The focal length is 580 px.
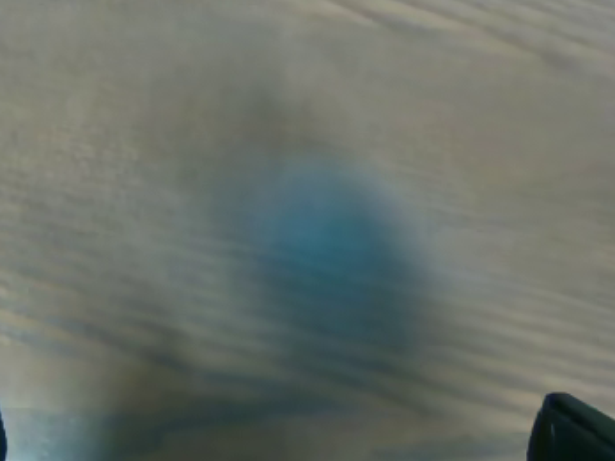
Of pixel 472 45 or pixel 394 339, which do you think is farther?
pixel 472 45

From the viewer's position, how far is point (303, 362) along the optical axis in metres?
0.211

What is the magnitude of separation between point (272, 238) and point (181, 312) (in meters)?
0.046

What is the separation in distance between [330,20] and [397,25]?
0.035 m

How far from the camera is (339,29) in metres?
0.280

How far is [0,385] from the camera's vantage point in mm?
184

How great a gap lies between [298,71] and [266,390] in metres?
0.143

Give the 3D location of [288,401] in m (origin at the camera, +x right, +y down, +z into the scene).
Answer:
(-0.007, 0.060, 0.204)

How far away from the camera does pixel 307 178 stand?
242 mm

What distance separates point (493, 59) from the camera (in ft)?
0.966

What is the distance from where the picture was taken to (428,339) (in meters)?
0.225

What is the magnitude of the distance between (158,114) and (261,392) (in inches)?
4.78

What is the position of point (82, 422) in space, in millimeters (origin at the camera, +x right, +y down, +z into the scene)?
(-74, 64, 185)

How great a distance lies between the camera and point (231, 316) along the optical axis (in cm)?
21.1

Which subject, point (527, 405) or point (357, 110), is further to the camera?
point (357, 110)

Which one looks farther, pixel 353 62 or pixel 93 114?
pixel 353 62

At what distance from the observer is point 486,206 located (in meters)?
0.257

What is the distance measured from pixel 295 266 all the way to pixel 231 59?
102mm

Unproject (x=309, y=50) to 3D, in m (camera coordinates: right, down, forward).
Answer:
(0.000, -0.085, 0.271)

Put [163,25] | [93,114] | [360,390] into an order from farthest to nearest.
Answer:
[163,25]
[93,114]
[360,390]

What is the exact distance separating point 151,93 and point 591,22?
0.791 feet

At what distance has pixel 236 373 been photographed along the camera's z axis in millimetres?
204

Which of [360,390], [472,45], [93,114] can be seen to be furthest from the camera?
[472,45]
